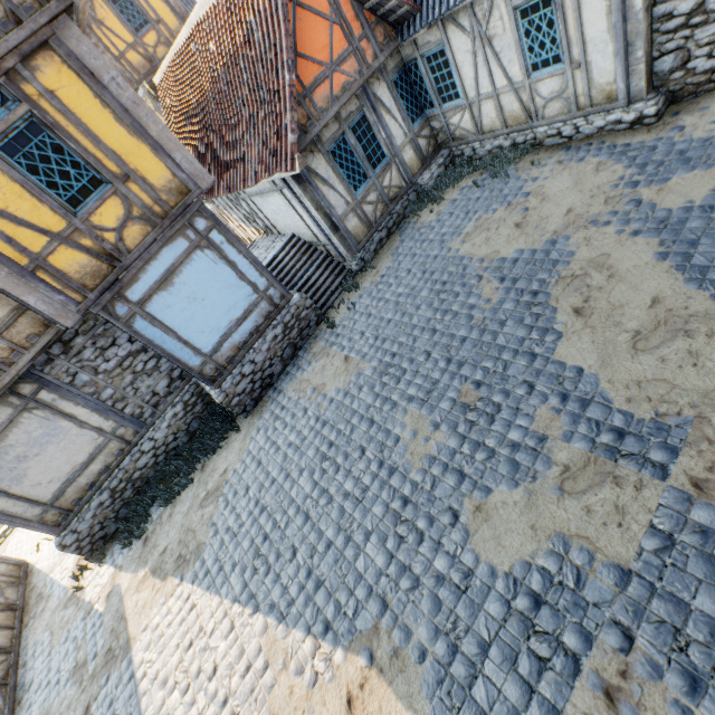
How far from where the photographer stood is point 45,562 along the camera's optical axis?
10.3 m

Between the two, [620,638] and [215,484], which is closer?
[620,638]

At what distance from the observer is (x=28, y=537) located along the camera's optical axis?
11914mm

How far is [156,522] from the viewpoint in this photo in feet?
28.0

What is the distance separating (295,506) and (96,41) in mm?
19657

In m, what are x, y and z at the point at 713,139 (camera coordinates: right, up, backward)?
(6.11, 3.75, -6.14)

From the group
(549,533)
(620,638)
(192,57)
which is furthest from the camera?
(192,57)

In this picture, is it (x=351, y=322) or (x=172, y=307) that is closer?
(x=172, y=307)

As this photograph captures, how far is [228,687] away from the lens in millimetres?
5250

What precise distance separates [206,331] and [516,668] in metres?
7.71

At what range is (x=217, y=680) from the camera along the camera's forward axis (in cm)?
541

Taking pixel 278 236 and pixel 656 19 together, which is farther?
pixel 278 236

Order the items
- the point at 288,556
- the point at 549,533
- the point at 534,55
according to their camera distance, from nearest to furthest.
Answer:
1. the point at 549,533
2. the point at 288,556
3. the point at 534,55

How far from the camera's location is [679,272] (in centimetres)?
514

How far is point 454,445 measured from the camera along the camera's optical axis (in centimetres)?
550

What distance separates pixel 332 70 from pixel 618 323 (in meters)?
7.49

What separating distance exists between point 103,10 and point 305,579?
2131 centimetres

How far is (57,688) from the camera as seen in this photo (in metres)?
7.15

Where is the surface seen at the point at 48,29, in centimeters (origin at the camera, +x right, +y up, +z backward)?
(-477, 506, -552)

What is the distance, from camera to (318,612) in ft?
16.9

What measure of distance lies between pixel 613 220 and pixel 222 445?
9.41 m

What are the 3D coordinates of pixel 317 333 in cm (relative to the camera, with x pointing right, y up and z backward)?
(-105, 63, -943)

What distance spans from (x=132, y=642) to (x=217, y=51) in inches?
498
